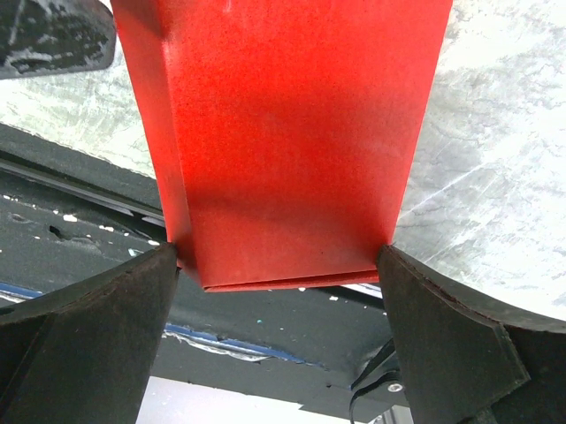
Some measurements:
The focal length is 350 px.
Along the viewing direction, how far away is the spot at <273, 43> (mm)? ~95 millimeters
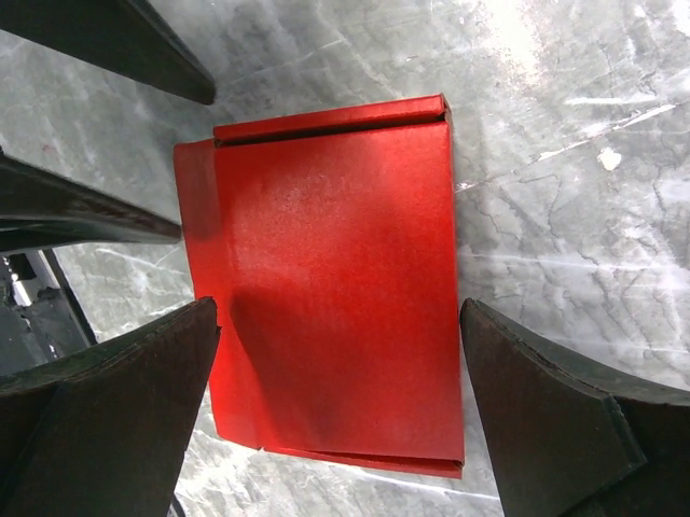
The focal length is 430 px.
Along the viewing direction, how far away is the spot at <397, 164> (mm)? ~131 millimeters
